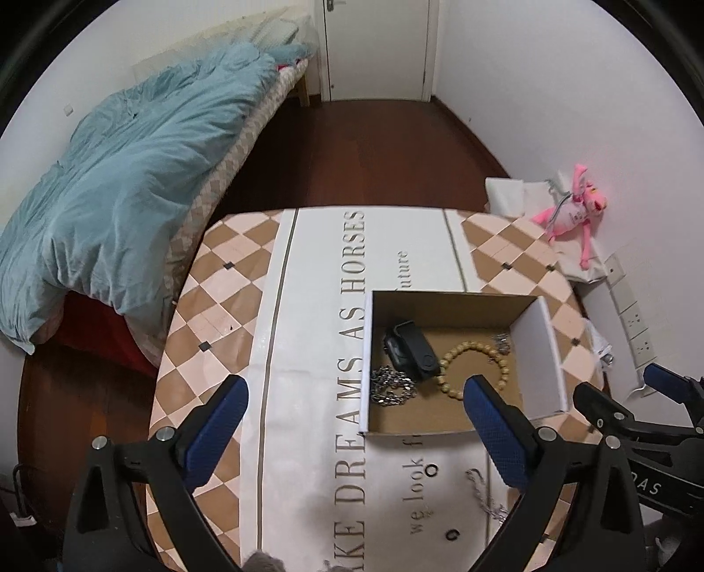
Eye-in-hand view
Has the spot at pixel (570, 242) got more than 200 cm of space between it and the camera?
Nope
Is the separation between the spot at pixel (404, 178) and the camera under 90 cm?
Nope
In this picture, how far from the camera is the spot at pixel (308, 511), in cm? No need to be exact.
19
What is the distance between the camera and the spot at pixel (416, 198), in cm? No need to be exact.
109
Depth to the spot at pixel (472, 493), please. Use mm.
193
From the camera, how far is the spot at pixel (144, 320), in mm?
300
